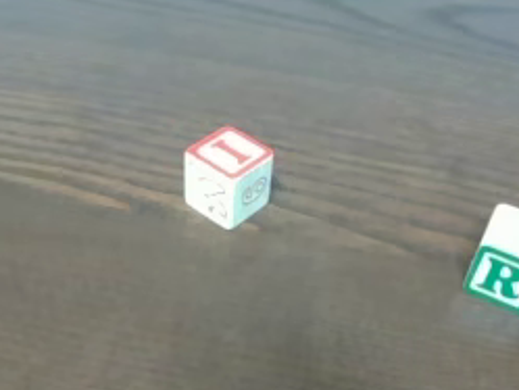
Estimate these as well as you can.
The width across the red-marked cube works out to 38 millimeters.
